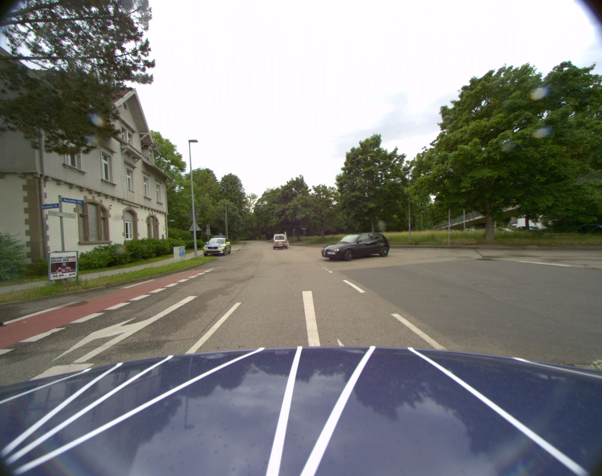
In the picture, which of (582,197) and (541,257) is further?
(582,197)

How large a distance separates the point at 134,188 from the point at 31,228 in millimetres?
9595

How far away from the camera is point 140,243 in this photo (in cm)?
1684

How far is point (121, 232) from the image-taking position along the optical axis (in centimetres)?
1665

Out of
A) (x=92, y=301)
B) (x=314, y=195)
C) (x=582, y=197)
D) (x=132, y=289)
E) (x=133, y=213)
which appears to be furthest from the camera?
(x=314, y=195)

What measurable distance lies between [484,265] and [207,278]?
11.5 meters

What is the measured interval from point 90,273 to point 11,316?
20.1ft

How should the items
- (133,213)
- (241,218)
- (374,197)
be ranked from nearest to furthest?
(133,213)
(374,197)
(241,218)

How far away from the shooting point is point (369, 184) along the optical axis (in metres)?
22.6

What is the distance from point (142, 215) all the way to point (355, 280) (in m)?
21.3

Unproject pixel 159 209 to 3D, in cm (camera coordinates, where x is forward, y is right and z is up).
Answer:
(2365, -1564, 309)

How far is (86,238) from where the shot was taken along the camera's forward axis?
42.9ft

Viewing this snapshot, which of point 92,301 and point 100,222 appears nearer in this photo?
point 92,301

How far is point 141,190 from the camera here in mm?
19881

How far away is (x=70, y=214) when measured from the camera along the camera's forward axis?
11915mm

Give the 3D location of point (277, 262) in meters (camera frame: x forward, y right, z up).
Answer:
(12.79, -1.40, -1.48)

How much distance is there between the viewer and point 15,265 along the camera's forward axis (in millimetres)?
8092

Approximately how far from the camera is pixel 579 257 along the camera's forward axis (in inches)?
408

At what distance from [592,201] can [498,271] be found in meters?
14.6

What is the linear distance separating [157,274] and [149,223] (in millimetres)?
15155

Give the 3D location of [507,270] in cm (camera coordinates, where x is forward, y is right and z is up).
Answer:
(777, 741, -117)

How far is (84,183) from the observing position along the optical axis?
1288 centimetres
